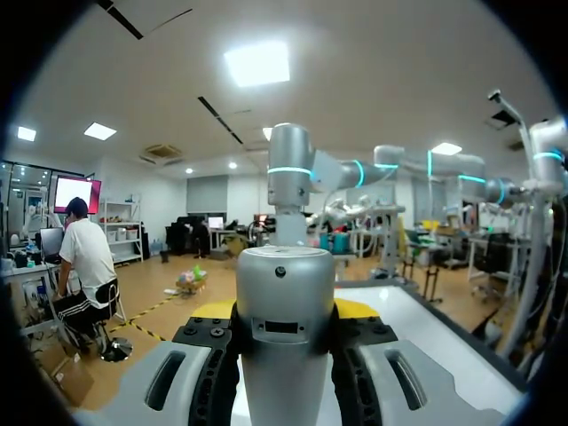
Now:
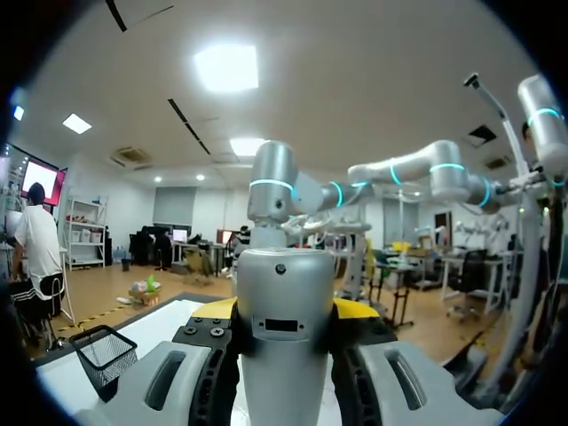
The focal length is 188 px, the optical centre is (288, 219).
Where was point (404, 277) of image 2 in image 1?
[434, 256]
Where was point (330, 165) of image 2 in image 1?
[357, 147]
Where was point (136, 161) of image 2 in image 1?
[166, 156]
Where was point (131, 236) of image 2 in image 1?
[167, 228]
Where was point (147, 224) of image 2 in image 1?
[182, 214]
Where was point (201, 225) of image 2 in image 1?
[236, 211]
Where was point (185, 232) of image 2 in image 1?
[220, 218]
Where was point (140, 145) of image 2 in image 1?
[170, 142]
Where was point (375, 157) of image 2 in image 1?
[404, 138]
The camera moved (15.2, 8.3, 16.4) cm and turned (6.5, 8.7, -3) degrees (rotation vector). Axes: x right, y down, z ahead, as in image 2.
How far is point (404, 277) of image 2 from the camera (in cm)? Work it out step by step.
Same point in image 1: (434, 256)
Lens distortion: too large to triangulate
Depth by eye ≈ 321.2 cm
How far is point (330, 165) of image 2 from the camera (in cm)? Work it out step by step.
Same point in image 1: (357, 147)
Lens distortion: too large to triangulate
Depth by eye ≈ 380.9 cm
